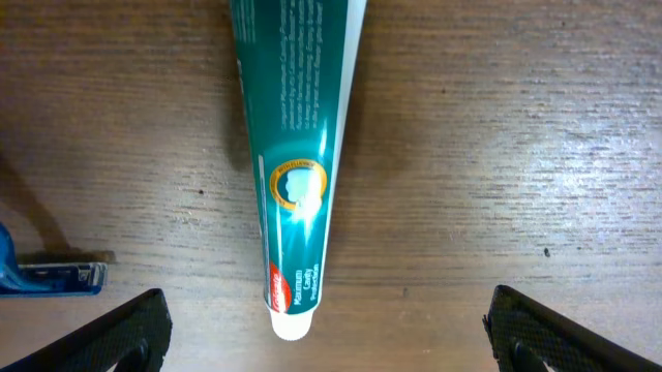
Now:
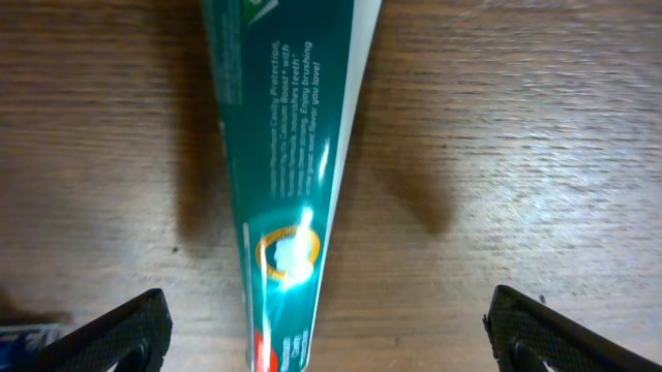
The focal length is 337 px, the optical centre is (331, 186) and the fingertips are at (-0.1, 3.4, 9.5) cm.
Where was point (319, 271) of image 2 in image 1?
[327, 206]
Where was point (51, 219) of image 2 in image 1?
[97, 161]
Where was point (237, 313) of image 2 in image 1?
[256, 257]
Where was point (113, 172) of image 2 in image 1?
[148, 116]
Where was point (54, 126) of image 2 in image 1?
[101, 73]
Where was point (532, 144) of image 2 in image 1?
[529, 88]
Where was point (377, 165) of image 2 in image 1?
[380, 110]
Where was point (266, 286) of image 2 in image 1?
[279, 216]
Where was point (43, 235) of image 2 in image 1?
[92, 176]
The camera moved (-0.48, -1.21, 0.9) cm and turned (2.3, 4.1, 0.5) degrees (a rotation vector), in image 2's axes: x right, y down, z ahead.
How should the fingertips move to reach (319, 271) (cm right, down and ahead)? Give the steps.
In image 1: (327, 206)
Lens distortion: small
Without the rotation = (327, 206) rotated by (-2.3, -4.1, -0.5) degrees = (303, 220)
Disparity in y = 220 - 271 = -51 px
Pixels from centre = 220 - 186 = 34 px
Depth = (focal length * move down - pixels from centre * move ahead) / disparity = (337 * (-1.21) - 34 * 0.9) / (-51) = (-407.77 - 30.6) / (-51) = -438.37 / (-51) = 8.6 cm
Right of the camera = (x - centre x) * depth / focal length = (319 - 331) * 8.6 / 337 = -0.3 cm
Down from the camera = (y - centre y) * depth / focal length = (271 - 186) * 8.6 / 337 = 2.2 cm
Offset = (right, down, depth) - fingertips = (-0.3, 2.2, 8.6) - (-0.1, 3.4, 9.5) = (-0.2, -1.2, -0.9) cm
Would the fingertips close on that exact spot? maybe
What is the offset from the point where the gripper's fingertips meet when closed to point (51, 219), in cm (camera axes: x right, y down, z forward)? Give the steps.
In image 1: (97, 161)
Lens distortion: small
Without the rotation = (97, 161) rotated by (-2.3, -4.1, -0.5) degrees = (60, 176)
Disparity in y = 176 - 219 = -43 px
Pixels from centre = 176 - 186 = -10 px
Depth = (focal length * move down - pixels from centre * move ahead) / disparity = (337 * (-1.21) - (-10) * 0.9) / (-43) = (-407.77 - (-9)) / (-43) = -398.77 / (-43) = 9.3 cm
Right of the camera = (x - centre x) * depth / focal length = (51 - 331) * 9.3 / 337 = -7.7 cm
Down from the camera = (y - centre y) * depth / focal length = (219 - 186) * 9.3 / 337 = 0.9 cm
Offset = (right, down, depth) - fingertips = (-7.7, 0.9, 9.3) - (-0.1, 3.4, 9.5) = (-7.6, -2.5, -0.2) cm
Would the fingertips close on that exact spot? no
